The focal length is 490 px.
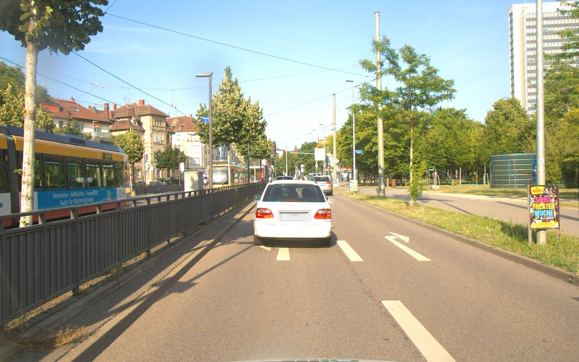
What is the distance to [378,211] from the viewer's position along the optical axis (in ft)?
71.8

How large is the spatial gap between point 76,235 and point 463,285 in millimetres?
5331

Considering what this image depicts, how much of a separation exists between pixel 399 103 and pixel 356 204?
640 centimetres

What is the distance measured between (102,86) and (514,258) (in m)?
27.3

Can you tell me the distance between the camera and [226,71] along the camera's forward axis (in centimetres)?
2518

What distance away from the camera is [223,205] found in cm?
1755

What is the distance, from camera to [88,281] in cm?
569

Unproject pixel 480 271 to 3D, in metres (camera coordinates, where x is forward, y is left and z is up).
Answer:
(8.33, -3.19, -1.52)

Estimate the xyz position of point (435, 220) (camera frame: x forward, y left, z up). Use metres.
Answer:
(15.60, -4.51, -1.30)

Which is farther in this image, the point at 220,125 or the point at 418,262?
the point at 220,125

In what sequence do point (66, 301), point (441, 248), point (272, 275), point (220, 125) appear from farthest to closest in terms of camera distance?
point (220, 125) > point (441, 248) > point (272, 275) > point (66, 301)

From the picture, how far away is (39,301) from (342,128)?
2821 inches

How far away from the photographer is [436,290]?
6941mm

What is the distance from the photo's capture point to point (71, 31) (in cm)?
613

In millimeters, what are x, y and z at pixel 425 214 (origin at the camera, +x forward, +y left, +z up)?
(17789, -4785, -1279)

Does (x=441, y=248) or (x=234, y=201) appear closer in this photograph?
(x=441, y=248)

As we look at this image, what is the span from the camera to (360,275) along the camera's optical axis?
801 cm

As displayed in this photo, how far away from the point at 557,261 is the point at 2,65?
4320 centimetres

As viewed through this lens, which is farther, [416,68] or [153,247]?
[416,68]

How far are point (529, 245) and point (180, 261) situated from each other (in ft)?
23.1

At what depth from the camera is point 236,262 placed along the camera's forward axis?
9.22m

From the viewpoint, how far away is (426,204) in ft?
76.9

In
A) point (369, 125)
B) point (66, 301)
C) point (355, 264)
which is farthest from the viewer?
point (369, 125)
